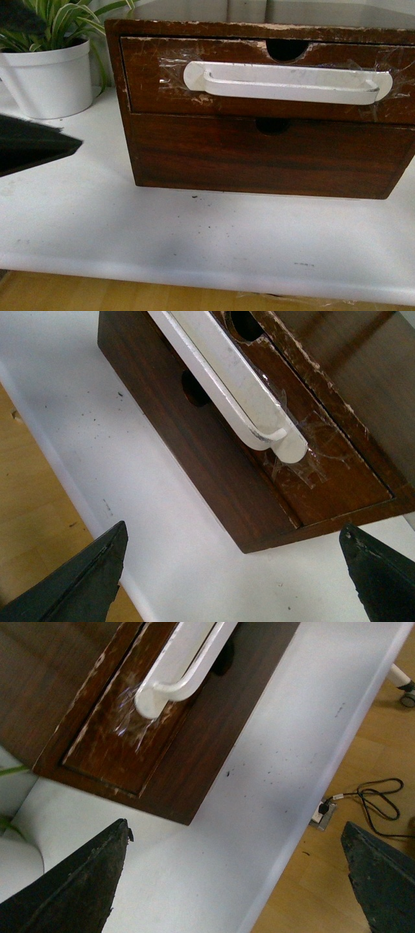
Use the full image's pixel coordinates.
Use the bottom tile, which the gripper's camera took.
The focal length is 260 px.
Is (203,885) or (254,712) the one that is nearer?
(203,885)

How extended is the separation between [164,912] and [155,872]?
4.9cm

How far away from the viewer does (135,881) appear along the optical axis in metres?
0.346

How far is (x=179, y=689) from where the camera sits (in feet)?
0.617

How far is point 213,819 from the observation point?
325 millimetres

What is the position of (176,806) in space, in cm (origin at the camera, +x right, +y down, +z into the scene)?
(-3.5, 2.8, 29.3)

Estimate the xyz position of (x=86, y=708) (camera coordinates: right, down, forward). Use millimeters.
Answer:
(-81, -49, 172)

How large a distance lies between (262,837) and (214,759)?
10.8cm

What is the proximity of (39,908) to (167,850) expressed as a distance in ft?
0.946

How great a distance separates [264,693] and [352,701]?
0.109 m

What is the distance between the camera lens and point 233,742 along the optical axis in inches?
13.29

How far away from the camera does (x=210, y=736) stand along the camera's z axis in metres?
0.289

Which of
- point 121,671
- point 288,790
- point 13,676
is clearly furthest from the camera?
point 288,790

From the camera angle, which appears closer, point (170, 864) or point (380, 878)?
point (380, 878)

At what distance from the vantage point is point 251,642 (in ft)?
0.918

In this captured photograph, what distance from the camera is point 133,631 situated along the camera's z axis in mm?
175

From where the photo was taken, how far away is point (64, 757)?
0.173 meters
